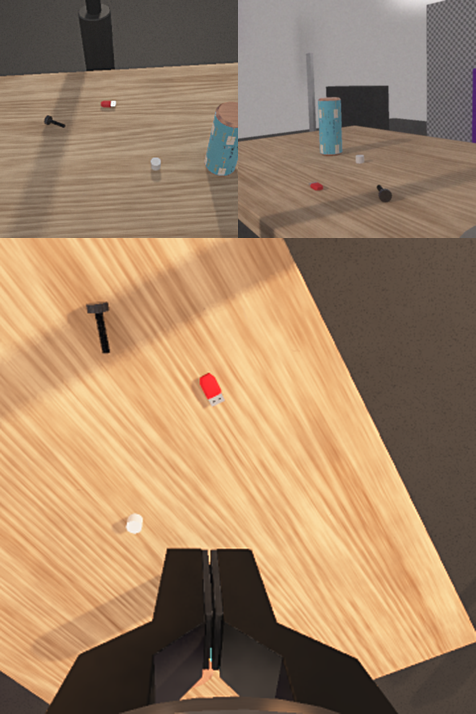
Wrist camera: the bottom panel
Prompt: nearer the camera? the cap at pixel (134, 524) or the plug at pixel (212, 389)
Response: The plug

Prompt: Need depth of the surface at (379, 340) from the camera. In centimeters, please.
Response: Roughly 104.5 cm

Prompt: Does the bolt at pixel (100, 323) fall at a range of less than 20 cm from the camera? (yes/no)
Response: No

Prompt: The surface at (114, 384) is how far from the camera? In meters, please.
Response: Roughly 0.384 m

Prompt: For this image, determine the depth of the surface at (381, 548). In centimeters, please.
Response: Roughly 53.1 cm

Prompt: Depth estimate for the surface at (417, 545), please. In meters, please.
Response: Roughly 0.534 m

